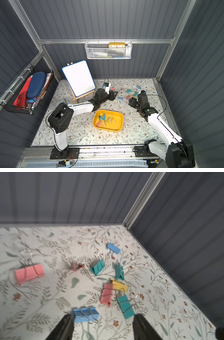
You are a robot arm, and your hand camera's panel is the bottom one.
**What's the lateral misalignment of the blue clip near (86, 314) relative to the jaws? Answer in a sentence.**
That's 31 mm left.

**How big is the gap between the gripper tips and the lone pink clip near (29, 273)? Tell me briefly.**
Estimated at 212 mm.

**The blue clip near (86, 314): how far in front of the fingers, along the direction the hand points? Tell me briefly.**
93 mm.

